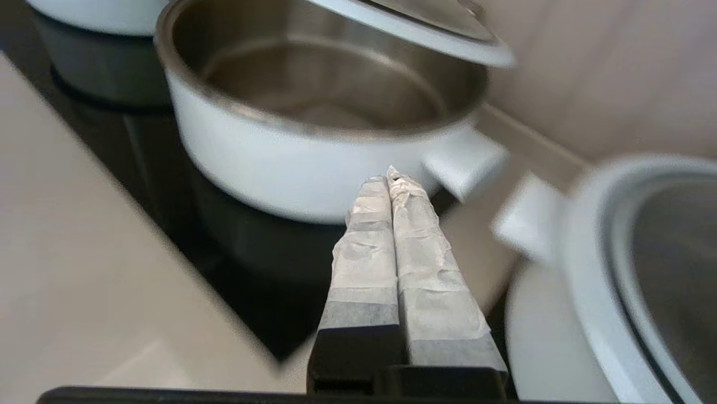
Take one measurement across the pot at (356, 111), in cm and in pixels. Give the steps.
True size ≈ 25.9 cm
Opposite edges: (176, 111), (478, 111)
Apparent size = 478 - 176 = 302 px
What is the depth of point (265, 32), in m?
0.464
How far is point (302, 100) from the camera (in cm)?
43.5
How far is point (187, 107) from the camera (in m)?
0.287
